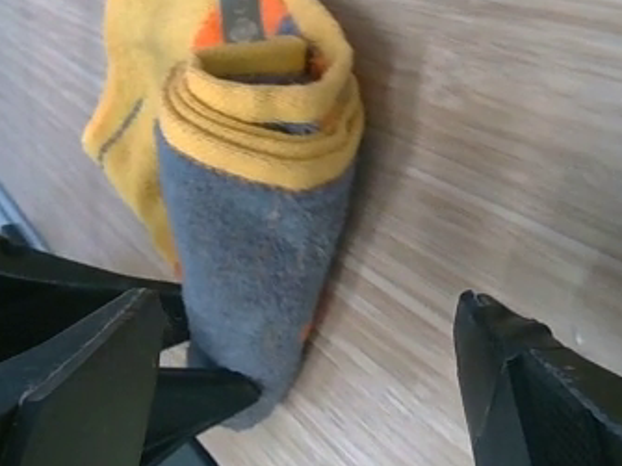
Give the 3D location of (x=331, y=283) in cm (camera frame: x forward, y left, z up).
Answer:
(22.7, -0.6, -1.6)

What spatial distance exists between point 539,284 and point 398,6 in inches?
3.12

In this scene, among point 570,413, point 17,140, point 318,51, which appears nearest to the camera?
point 570,413

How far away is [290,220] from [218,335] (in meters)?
0.058

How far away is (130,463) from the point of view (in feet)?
0.427

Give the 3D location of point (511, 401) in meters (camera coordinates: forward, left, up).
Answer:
(0.113, -0.031, -0.026)

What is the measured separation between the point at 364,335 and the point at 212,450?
5.41 inches

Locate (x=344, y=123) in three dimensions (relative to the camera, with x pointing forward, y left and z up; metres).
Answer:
(0.179, -0.008, 0.027)

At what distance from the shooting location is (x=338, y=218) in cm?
19.7

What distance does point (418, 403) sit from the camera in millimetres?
201

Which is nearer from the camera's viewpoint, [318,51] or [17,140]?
[318,51]

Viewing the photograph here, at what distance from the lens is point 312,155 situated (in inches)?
6.87

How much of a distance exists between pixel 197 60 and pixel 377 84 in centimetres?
5.0

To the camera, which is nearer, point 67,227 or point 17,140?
point 67,227

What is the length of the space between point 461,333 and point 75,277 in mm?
145

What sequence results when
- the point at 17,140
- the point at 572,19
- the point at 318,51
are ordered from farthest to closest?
1. the point at 17,140
2. the point at 318,51
3. the point at 572,19

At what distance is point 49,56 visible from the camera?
444mm

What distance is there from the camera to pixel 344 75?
0.179m

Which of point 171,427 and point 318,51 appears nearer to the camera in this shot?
point 318,51

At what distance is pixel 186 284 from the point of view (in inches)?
8.83

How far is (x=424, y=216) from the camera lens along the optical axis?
0.188 metres

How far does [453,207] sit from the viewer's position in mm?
180

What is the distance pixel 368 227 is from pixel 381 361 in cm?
3.9
